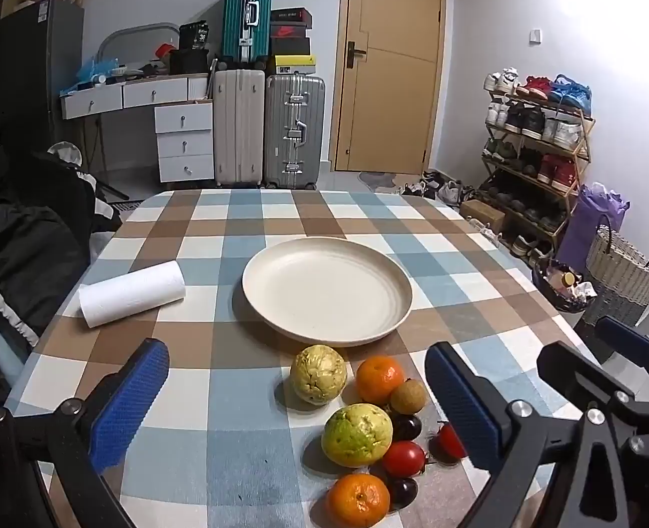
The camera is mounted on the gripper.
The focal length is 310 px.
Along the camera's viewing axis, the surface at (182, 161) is 62.4 in out.
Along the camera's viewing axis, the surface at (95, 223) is 27.6 in out.
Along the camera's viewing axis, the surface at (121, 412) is 2.5 in out.
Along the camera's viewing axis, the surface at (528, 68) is 56.0 in out.
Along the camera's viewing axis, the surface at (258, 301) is 13.6 in out.
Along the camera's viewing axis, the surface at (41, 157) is 18.7 in out.
